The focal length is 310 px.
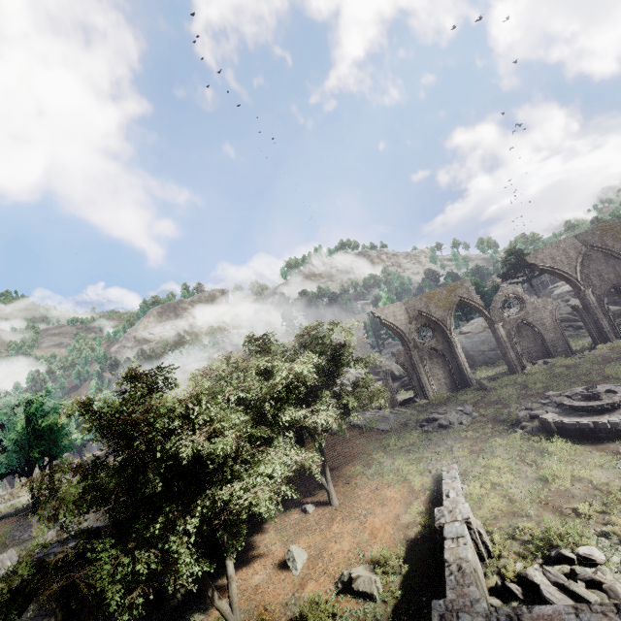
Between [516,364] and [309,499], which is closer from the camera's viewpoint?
[309,499]

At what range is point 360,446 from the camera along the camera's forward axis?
23219mm

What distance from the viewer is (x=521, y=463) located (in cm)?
1523

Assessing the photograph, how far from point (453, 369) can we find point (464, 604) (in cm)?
2416

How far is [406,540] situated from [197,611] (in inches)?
355

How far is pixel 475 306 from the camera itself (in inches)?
1164

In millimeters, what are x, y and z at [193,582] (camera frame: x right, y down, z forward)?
(-5228, 12169, 13883)

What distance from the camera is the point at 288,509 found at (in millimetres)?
17875

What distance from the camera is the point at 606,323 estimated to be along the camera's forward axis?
2681 centimetres

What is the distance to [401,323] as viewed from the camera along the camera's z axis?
31.0 m

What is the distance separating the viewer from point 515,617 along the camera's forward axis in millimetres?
6758

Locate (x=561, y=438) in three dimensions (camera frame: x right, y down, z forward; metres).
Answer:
(12.98, 6.60, 16.06)

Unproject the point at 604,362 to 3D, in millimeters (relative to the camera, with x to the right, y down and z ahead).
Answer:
(21624, 3824, 22875)

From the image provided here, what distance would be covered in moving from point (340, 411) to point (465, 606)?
33.4 ft

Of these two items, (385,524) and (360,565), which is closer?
(360,565)

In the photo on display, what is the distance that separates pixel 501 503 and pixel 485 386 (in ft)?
49.3

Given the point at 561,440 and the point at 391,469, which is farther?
the point at 391,469

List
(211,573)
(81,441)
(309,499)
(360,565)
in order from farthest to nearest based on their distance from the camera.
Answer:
(81,441) > (309,499) > (211,573) > (360,565)

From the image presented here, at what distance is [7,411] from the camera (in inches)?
1101

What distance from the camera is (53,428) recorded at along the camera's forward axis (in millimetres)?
28938

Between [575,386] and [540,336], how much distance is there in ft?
26.9

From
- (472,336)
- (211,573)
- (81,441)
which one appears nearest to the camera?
(211,573)

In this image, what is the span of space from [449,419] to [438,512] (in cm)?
1080
